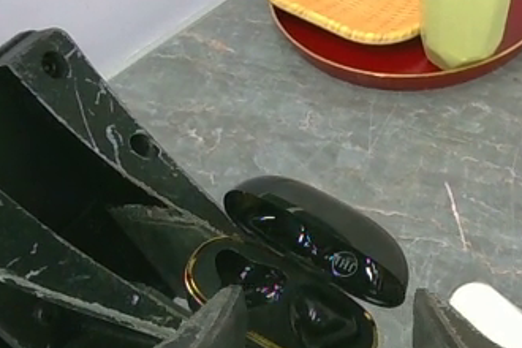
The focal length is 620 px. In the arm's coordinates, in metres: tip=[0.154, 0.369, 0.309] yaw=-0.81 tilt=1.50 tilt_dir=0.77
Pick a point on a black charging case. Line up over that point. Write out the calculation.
Black charging case: pixel (306, 252)
Where the gripper would land: (334, 323)
Offset right in the picture ≈ -0.007 m
Offset up in the picture ≈ 0.018 m
Picture right, in the arm's axes = (cos(yaw), sin(yaw)) = (cos(-0.81), sin(-0.81)) = (0.689, -0.724)
Picture up, in the arm's axes = (-sin(yaw), cos(yaw)) = (0.724, 0.689)
Move = offset right × picture right + offset up × picture up = -0.007 × (0.689, -0.724) + 0.018 × (0.724, 0.689) = (0.008, 0.017) m
Target = tip + move = (0.154, 0.369) + (0.008, 0.017) = (0.162, 0.386) m
Length of the move = √(0.008² + 0.017²) = 0.019 m
Lined up to begin with (within 0.02 m)? 0.019 < 0.02, so yes
